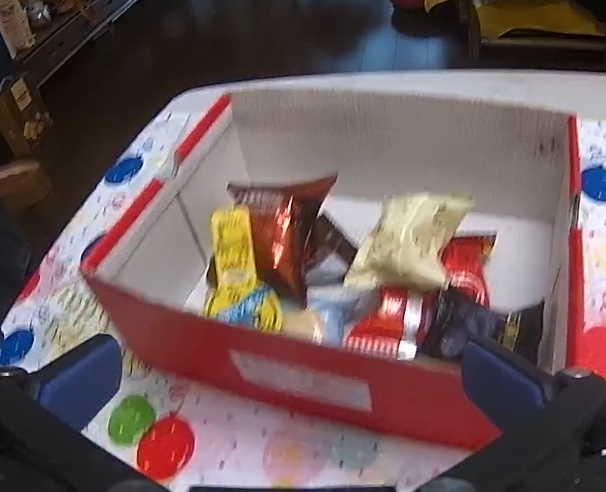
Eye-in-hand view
How far does the spot at [258, 99] lie from the point of view of this shot? Round it.
Answer:
0.4 m
Is the spot at [249, 441] more than 0.2 m from where the picture was taken? Yes or no?
Answer:
yes
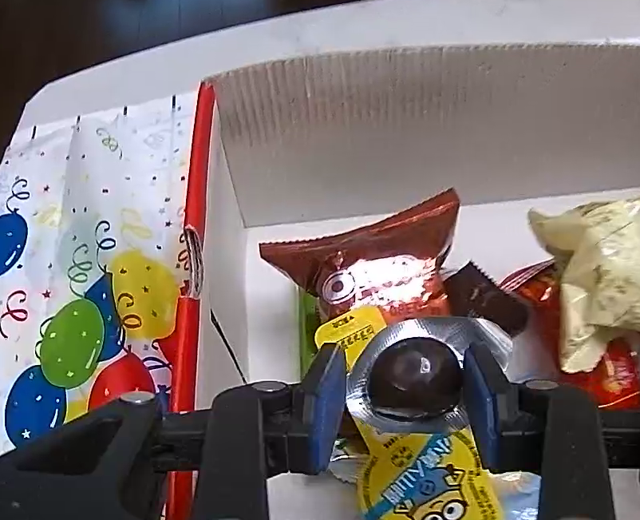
How far does the spot at [163, 333] lie from the point of view of this shot? Round it.
Answer:
0.3 m
Is the spot at [599, 476] more than 0.029 m from where the picture was taken? Yes or no?
Answer:
yes
